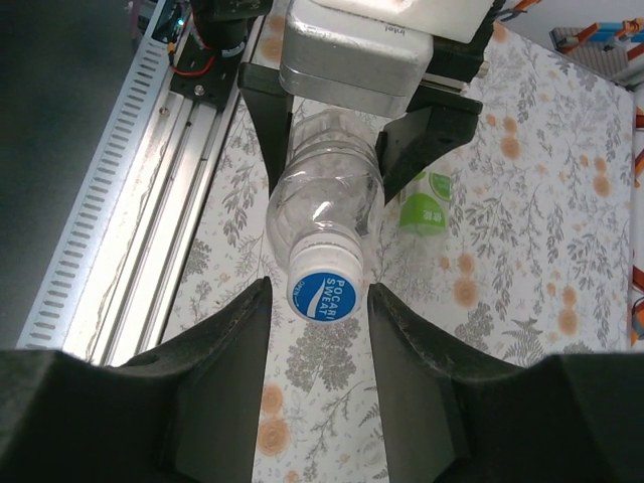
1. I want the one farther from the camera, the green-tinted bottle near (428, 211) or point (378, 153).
The green-tinted bottle near (428, 211)
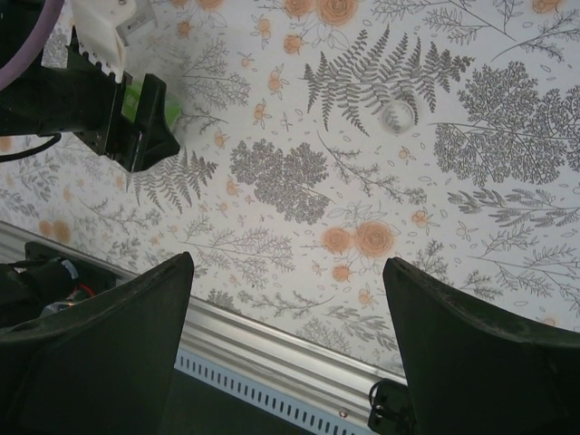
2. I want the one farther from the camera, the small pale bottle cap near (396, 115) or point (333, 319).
Point (333, 319)
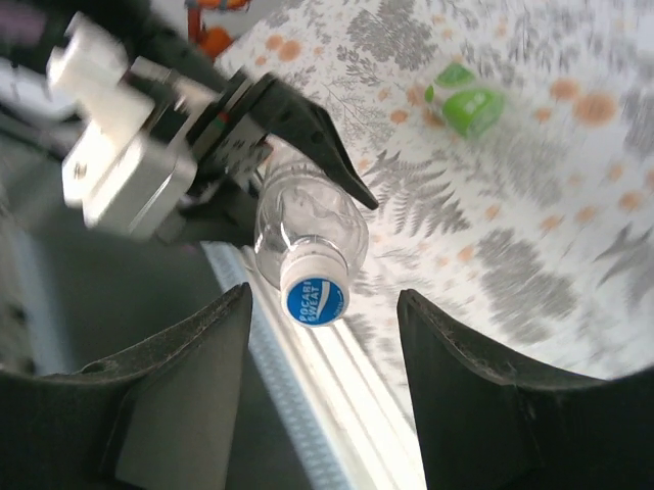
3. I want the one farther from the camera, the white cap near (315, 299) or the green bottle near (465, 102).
The green bottle
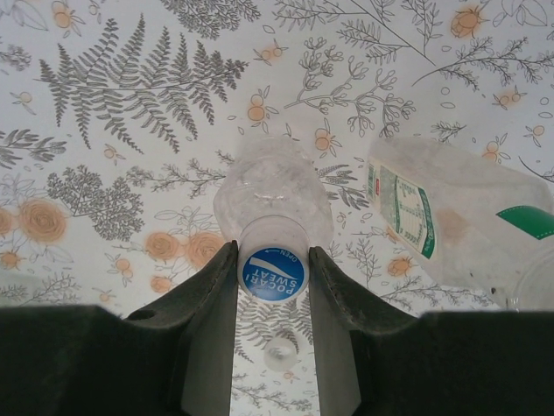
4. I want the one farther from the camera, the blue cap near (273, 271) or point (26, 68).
Point (26, 68)
